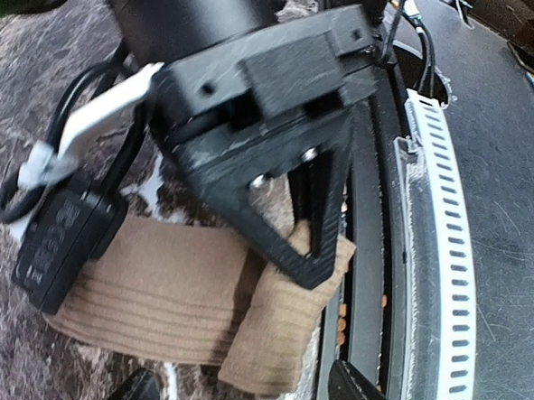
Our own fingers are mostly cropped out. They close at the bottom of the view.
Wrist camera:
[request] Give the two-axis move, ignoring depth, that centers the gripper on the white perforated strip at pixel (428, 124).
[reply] Right by 0.170 metres; up by 0.069 metres.
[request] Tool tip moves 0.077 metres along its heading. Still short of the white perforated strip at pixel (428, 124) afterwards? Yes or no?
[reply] Yes.
